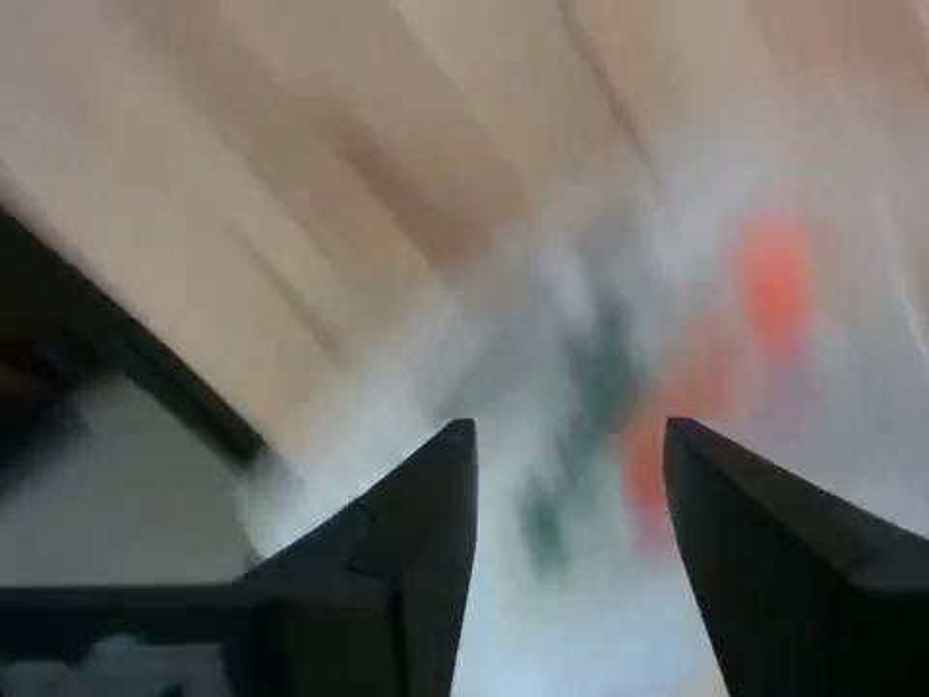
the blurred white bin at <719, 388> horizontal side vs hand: Right
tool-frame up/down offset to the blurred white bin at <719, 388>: 5.0 centimetres down
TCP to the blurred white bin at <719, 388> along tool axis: 13.5 centimetres
